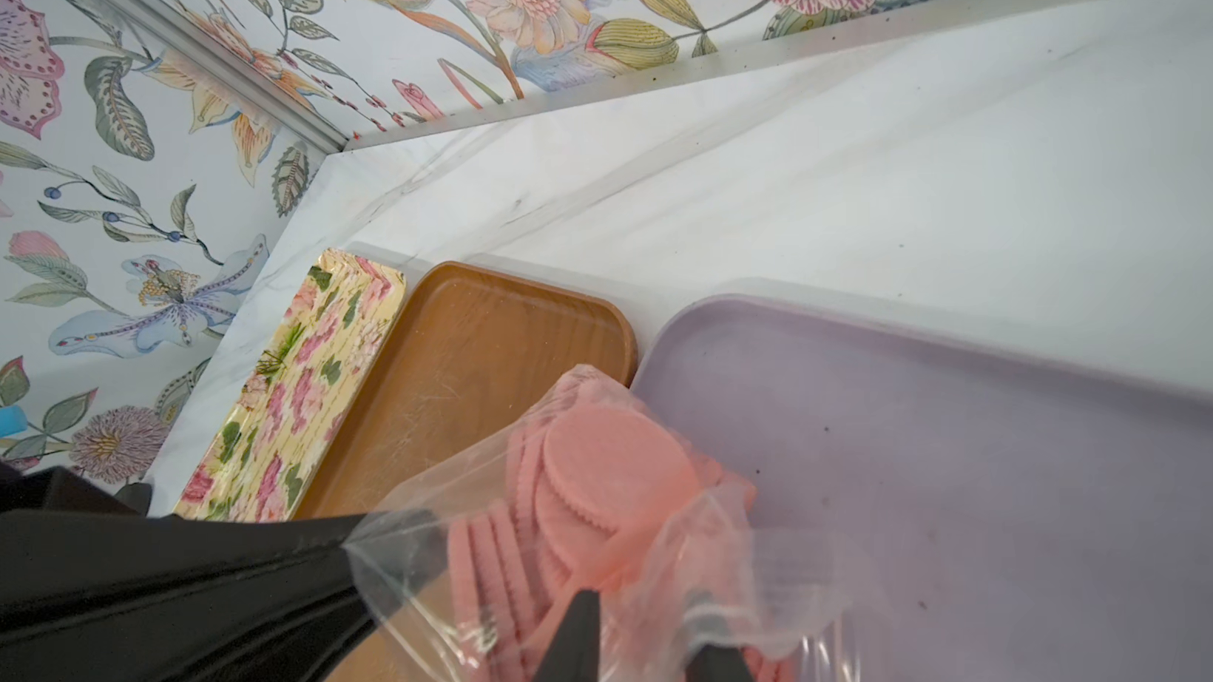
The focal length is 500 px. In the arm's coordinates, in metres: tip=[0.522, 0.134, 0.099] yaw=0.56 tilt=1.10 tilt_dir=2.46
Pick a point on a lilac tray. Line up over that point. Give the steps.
Lilac tray: pixel (1112, 538)
Where the gripper would land: (643, 626)
Offset right in the picture ≈ 0.087 m
Offset up in the picture ≈ 0.020 m
Picture right, in the arm's axes = (cos(yaw), sin(yaw)) = (cos(0.56), sin(0.56)) = (0.847, 0.531)
Picture up, in the arm's axes = (-sin(yaw), cos(yaw)) = (-0.531, 0.847)
Move = offset right × picture right + offset up × picture up = 0.087 × (0.847, 0.531) + 0.020 × (-0.531, 0.847) = (0.063, 0.063) m
Target = tip + move = (0.522, 0.134) + (0.063, 0.063) = (0.585, 0.197) m
Length of the move = √(0.063² + 0.063²) = 0.089 m
Already lined up (within 0.02 m)? 0.089 ≥ 0.02, so no
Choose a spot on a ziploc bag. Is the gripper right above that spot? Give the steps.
Ziploc bag: pixel (703, 591)
Where the gripper would land: (643, 626)
Offset right in the picture ≈ 0.015 m
Offset up in the picture ≈ 0.005 m
Picture right, in the arm's axes = (cos(yaw), sin(yaw)) = (cos(0.56), sin(0.56)) = (0.847, 0.531)
Picture up, in the arm's axes = (-sin(yaw), cos(yaw)) = (-0.531, 0.847)
Move = offset right × picture right + offset up × picture up = 0.015 × (0.847, 0.531) + 0.005 × (-0.531, 0.847) = (0.010, 0.012) m
Target = tip + move = (0.522, 0.134) + (0.010, 0.012) = (0.532, 0.146) m
Length of the move = √(0.010² + 0.012²) = 0.016 m
Lined up (within 0.02 m)? 0.016 < 0.02, so yes
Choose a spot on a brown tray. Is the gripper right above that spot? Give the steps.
Brown tray: pixel (487, 335)
Where the gripper would land: (643, 626)
Offset right in the picture ≈ -0.161 m
Offset up in the picture ≈ 0.153 m
Picture right, in the arm's axes = (cos(yaw), sin(yaw)) = (cos(0.56), sin(0.56)) = (0.847, 0.531)
Picture up, in the arm's axes = (-sin(yaw), cos(yaw)) = (-0.531, 0.847)
Move = offset right × picture right + offset up × picture up = -0.161 × (0.847, 0.531) + 0.153 × (-0.531, 0.847) = (-0.218, 0.044) m
Target = tip + move = (0.522, 0.134) + (-0.218, 0.044) = (0.304, 0.178) m
Length of the move = √((-0.218)² + 0.044²) = 0.222 m
Lined up (within 0.02 m)? 0.222 ≥ 0.02, so no
